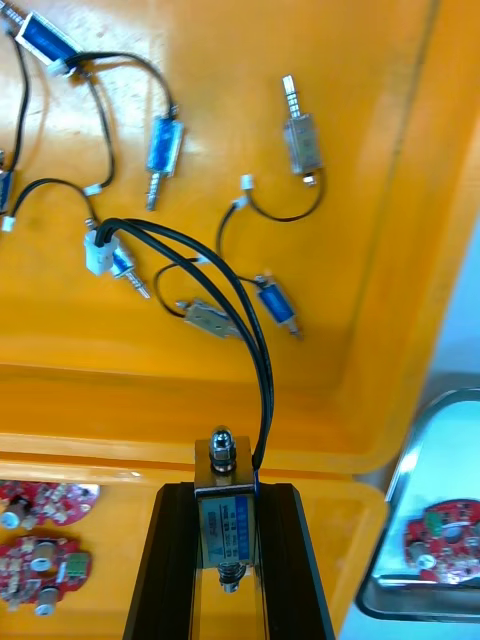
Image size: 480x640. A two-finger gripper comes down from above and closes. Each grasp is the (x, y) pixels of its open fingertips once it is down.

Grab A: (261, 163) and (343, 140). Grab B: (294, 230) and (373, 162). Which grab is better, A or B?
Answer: A

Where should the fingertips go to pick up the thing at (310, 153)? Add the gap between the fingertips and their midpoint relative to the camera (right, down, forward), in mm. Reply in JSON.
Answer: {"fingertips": [[272, 161], [332, 143]], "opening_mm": 37, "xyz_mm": [43, -94, 234]}

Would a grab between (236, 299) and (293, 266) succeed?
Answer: Yes

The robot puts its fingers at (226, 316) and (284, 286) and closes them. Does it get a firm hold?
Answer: No

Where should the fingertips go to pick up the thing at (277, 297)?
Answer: [[256, 319], [301, 291]]

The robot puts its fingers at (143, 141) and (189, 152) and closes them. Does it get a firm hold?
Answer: Yes

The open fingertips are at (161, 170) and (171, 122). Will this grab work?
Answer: No

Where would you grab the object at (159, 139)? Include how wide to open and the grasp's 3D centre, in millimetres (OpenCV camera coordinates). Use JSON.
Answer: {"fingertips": [[132, 149], [193, 167]], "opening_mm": 37, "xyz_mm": [-40, -90, 232]}

